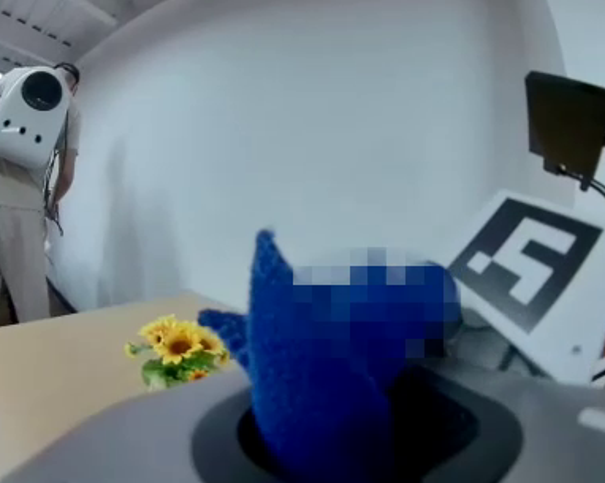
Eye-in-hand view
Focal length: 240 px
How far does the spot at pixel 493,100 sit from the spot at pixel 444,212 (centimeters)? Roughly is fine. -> Roughly 45 centimeters.
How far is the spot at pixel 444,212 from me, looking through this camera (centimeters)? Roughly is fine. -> Approximately 69 centimeters.
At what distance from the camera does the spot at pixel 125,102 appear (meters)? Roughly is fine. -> It's roughly 1.27 meters from the lens.
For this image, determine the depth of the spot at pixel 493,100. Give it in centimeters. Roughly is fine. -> About 59 centimeters.
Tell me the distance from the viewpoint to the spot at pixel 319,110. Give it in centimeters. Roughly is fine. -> About 82 centimeters from the camera.
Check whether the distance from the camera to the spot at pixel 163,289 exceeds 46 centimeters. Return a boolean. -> true
